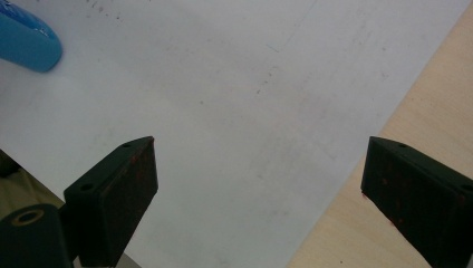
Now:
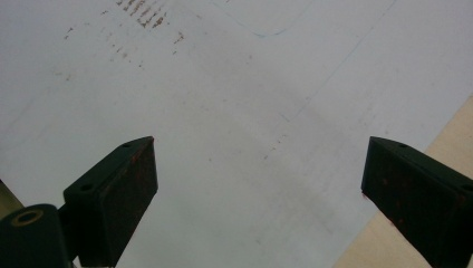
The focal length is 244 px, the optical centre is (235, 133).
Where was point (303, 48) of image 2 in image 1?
out of view
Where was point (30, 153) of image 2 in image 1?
[26, 121]
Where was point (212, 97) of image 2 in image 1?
[196, 39]
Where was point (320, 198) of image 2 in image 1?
[319, 126]
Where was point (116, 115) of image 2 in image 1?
[102, 72]
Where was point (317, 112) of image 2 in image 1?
[307, 38]
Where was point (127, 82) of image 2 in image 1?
[108, 36]
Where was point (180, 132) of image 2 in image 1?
[168, 79]
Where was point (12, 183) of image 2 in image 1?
[15, 152]
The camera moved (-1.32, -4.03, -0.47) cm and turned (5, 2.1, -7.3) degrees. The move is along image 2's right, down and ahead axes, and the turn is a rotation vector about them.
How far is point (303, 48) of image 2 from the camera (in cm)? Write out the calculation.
Same point in image 1: out of view, so can't triangulate
Depth by eye ≈ 26.4 cm
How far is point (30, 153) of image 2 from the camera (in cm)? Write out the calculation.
Same point in image 1: (26, 121)
Lens distortion: small
With the camera's turn undone = (26, 121) rotated by (-5, -2.1, 7.3) degrees = (13, 114)
Disparity in y = 114 - 153 = -39 px
Pixels from centre = 114 - 133 = -19 px
Depth = (focal length × move down - pixels from centre × move ahead) / disparity = (244 × (-4.03) - (-19) × (-0.47)) / (-39) = (-983.32 - 8.93) / (-39) = -992.25 / (-39) = 25.4 cm
